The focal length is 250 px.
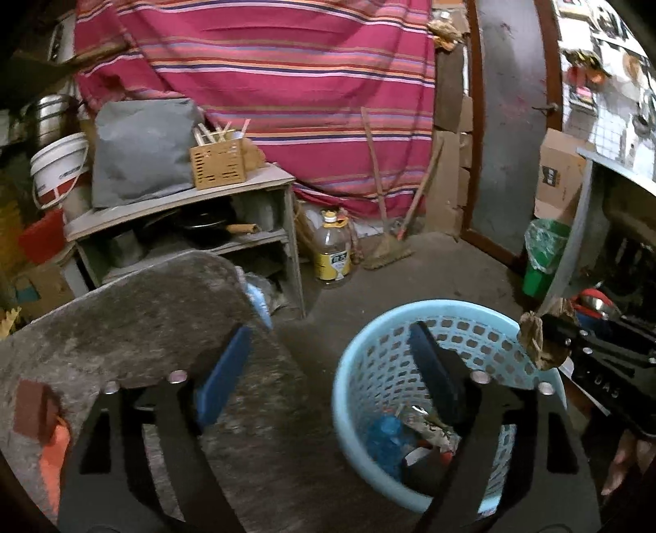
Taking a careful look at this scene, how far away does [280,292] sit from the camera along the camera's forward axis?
104.3 cm

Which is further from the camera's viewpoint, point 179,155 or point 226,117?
point 226,117

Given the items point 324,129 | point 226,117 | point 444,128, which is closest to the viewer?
point 226,117

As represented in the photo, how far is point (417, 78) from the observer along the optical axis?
1.077 m

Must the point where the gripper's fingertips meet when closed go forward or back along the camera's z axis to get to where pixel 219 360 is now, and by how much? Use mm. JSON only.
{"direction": "back", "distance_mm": 49}

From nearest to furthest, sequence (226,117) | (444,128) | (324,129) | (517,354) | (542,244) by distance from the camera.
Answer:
(517,354) < (542,244) < (226,117) < (324,129) < (444,128)

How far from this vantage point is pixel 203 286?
33.5 centimetres

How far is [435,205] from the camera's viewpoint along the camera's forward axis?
152.6 centimetres

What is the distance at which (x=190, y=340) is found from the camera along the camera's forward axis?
24.9 cm

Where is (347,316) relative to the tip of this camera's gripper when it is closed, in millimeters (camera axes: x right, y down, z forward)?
(78, 183, 863)

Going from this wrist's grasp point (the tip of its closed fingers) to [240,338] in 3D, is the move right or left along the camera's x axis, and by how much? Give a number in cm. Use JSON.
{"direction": "left", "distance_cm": 3.7}

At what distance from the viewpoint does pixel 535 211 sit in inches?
36.92

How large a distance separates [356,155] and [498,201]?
0.870 metres

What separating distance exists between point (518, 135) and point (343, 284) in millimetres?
1251

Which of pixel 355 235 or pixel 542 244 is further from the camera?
pixel 355 235

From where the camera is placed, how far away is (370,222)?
1388 millimetres

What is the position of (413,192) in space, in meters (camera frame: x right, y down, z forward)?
(0.517, -0.419, 1.434)

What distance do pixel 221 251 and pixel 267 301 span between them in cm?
30.4

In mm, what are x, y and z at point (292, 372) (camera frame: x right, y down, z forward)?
(-34, 107, 229)

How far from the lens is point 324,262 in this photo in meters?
1.085

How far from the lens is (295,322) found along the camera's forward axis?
972 mm

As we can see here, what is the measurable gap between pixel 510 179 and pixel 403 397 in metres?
1.339

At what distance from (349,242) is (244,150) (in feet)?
2.024

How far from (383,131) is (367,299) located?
851 mm

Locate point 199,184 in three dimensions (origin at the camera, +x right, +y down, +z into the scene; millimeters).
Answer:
(-374, -225, 645)

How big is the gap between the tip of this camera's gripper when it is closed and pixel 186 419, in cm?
8.8
